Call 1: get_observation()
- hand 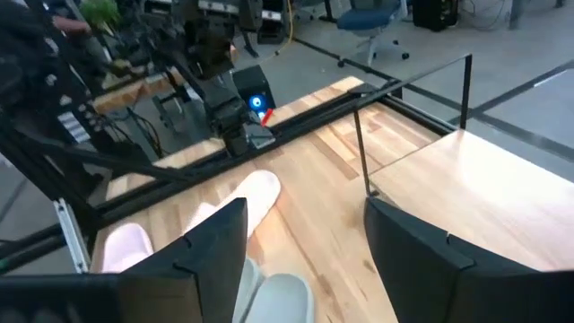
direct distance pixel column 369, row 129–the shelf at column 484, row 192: 29 cm
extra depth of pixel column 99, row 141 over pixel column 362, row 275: 120 cm
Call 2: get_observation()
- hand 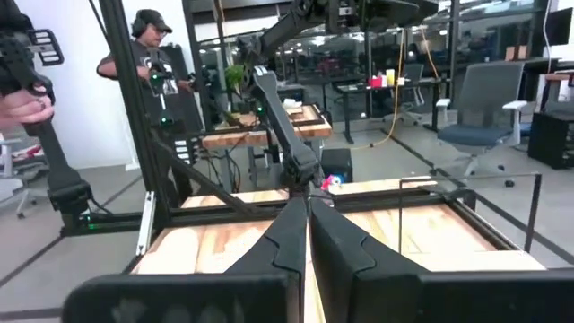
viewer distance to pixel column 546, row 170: 274 cm
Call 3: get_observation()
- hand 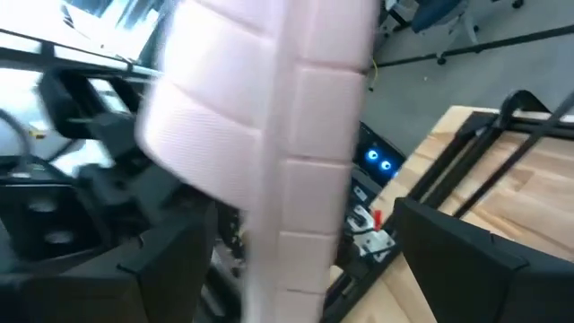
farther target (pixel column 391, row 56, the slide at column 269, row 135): pixel column 391, row 56
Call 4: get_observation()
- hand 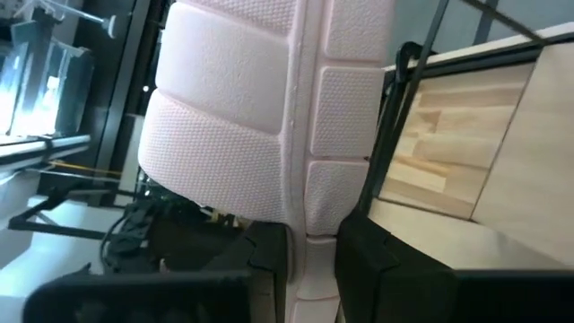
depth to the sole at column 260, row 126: 8 cm
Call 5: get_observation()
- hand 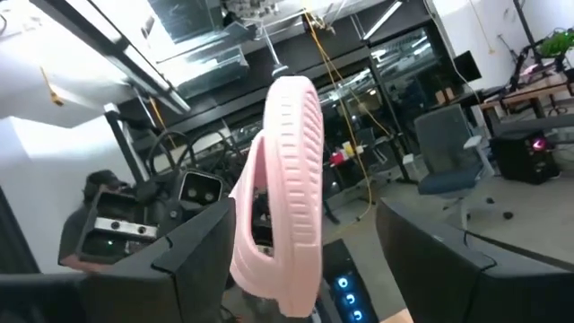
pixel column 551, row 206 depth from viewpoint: 232 cm
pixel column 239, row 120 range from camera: 488 cm
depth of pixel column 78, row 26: 155 cm
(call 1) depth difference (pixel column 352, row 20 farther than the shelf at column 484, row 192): 225 cm
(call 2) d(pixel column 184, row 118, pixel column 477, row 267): 186 cm
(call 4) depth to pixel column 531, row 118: 30 cm
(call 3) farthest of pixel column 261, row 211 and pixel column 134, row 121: pixel column 134, row 121
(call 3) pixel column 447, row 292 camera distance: 8 cm
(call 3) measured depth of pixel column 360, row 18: 7 cm
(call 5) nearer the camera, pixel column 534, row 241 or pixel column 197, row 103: pixel column 534, row 241
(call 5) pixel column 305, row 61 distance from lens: 477 cm
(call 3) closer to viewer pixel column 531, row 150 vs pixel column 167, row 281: pixel column 167, row 281
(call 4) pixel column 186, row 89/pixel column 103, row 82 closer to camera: pixel column 186, row 89
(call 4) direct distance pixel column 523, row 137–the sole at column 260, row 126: 33 cm
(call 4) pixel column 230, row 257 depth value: 6 cm
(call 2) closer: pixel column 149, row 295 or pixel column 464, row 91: pixel column 149, row 295
